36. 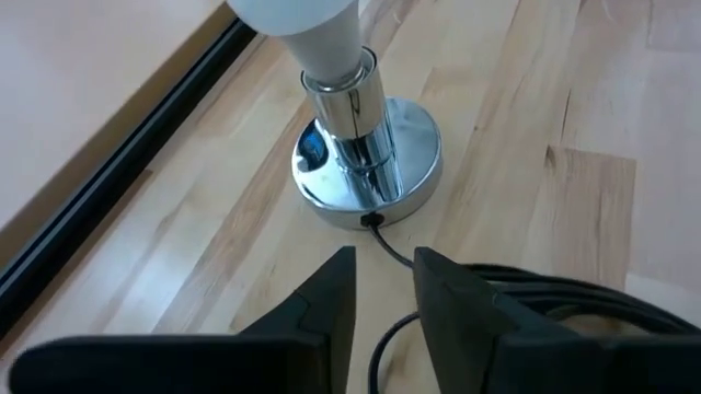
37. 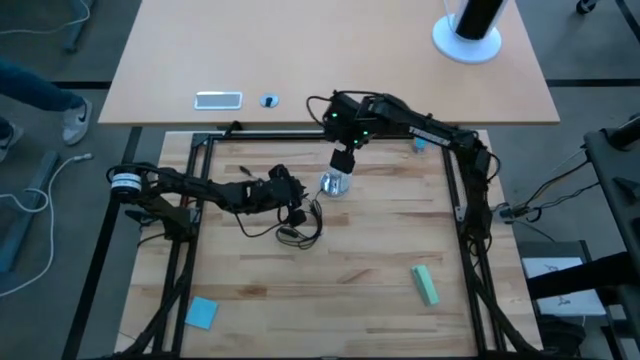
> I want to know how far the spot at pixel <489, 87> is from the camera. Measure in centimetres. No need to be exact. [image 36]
Somewhere near 26 centimetres.
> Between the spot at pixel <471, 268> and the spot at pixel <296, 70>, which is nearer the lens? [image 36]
It looks like the spot at pixel <471, 268> is nearer.
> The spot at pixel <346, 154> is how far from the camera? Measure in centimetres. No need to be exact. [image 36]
20 centimetres.
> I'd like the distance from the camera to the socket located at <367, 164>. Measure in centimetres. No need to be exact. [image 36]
It's about 21 centimetres away.
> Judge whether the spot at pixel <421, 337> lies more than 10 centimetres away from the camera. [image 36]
Yep.
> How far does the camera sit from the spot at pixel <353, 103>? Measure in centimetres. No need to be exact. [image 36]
17 centimetres or so.
